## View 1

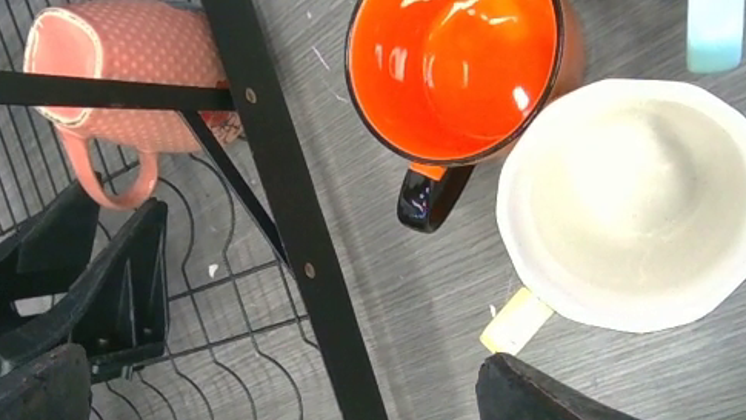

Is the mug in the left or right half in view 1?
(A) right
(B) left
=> (A) right
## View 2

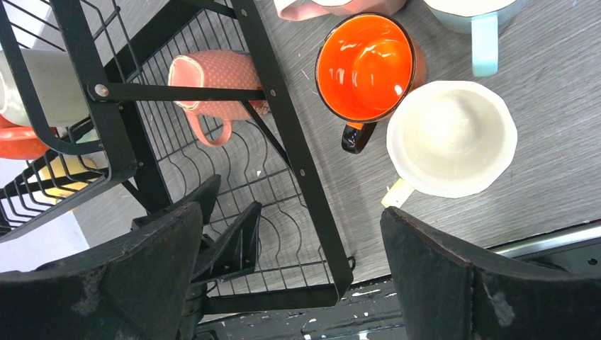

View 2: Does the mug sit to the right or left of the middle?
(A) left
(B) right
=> (B) right
